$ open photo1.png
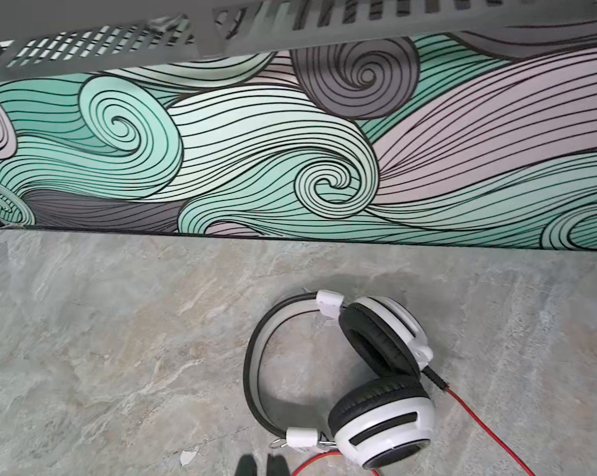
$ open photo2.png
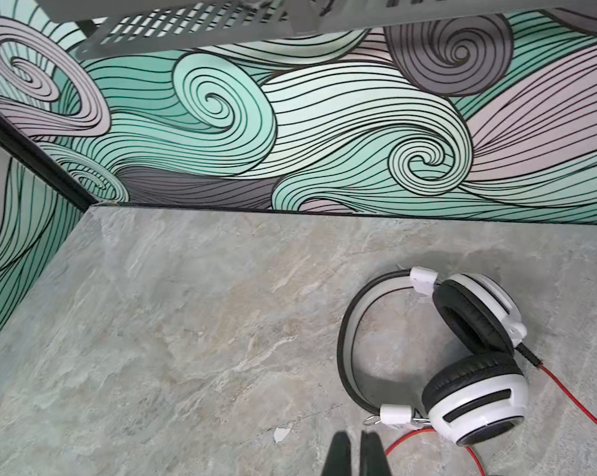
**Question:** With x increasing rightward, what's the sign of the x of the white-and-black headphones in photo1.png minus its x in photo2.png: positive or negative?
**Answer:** negative

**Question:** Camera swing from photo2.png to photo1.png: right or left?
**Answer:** right

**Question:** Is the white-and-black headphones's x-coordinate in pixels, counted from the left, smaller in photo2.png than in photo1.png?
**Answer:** no

